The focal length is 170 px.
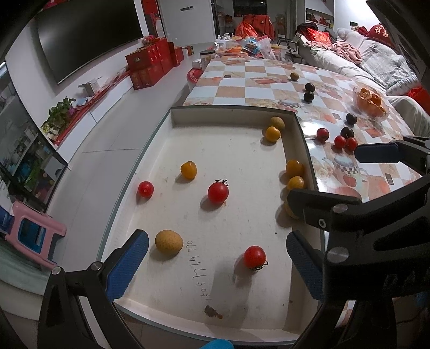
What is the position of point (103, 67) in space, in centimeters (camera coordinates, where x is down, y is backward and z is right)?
(-147.8, -132.9, -144.0)

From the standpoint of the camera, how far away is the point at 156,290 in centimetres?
13.2

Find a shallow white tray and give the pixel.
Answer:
(231, 113)

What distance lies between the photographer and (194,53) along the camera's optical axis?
104.67 inches

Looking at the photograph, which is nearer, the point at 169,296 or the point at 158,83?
the point at 169,296

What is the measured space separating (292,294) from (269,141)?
201mm

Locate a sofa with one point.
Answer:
[376,54]

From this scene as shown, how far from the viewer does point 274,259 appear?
0.463 ft

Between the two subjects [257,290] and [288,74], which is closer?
[257,290]

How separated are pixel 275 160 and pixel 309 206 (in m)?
0.139

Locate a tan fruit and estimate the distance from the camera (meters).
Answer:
(168, 242), 0.139 meters

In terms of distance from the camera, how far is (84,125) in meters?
1.179

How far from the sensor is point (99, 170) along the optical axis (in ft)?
3.367

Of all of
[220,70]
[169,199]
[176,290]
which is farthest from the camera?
[220,70]

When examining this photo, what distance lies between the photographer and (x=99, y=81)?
1.358 m

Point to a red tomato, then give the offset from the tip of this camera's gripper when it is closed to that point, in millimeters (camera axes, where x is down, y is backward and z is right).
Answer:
(254, 257), offset (27, 4, 32)

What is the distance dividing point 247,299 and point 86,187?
4.274 ft

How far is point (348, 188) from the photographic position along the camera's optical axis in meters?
0.179

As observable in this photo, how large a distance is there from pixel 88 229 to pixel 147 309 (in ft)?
3.270

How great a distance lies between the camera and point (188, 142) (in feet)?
0.805

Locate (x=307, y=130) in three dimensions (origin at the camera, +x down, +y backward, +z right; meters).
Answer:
(-0.092, -0.246, 0.157)
